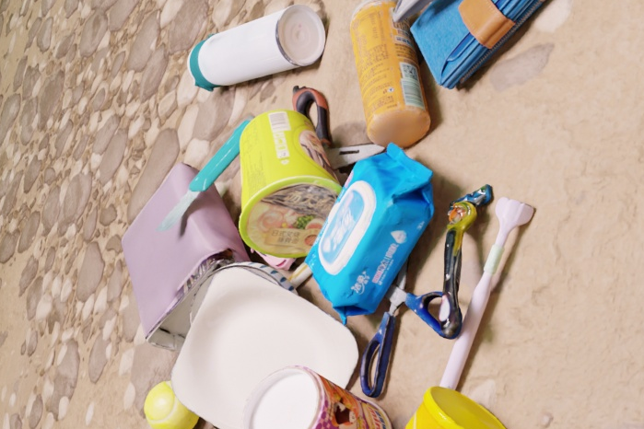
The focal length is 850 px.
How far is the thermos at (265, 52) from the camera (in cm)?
102.9
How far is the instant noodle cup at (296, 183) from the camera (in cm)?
85.1
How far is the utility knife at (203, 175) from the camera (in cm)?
98.1
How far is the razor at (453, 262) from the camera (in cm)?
68.3
